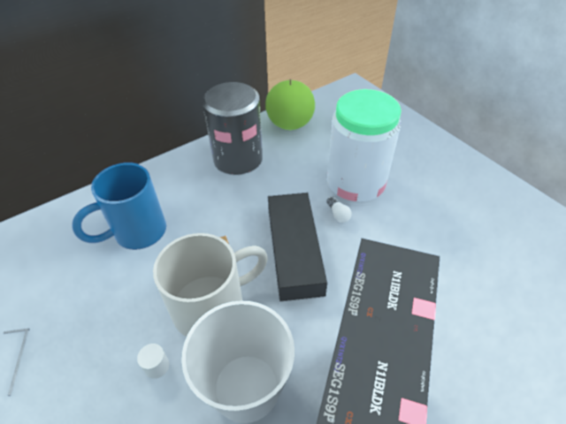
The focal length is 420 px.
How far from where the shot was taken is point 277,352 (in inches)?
15.37

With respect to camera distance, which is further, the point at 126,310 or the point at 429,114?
the point at 429,114

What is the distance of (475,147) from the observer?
2.470ft

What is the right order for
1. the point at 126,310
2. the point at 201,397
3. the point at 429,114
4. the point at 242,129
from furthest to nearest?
the point at 429,114 > the point at 242,129 > the point at 126,310 > the point at 201,397

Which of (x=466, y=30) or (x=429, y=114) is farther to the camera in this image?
(x=429, y=114)

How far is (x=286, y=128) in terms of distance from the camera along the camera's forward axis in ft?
2.138

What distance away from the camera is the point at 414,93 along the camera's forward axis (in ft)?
2.669

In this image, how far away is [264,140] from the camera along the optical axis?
65.6 cm

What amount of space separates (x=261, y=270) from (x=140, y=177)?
190 mm

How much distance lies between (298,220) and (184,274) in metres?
0.147

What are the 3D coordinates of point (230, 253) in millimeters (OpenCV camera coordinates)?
(-53, 42, 421)

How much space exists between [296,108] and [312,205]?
0.512 feet

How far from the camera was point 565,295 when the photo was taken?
0.472 m

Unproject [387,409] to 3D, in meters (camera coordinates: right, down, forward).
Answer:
(0.055, 0.104, 0.222)

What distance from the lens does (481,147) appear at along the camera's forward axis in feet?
2.432

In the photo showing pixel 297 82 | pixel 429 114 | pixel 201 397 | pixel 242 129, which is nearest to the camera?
pixel 201 397

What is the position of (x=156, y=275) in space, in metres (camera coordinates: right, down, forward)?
(-0.120, 0.060, 0.400)

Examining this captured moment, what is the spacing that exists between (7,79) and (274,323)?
2.258ft

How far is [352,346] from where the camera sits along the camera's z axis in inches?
9.63

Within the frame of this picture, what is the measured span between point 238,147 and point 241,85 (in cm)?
8.2

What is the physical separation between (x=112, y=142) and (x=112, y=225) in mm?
514

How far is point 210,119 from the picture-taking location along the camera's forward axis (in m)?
0.541

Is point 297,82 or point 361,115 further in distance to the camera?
point 297,82
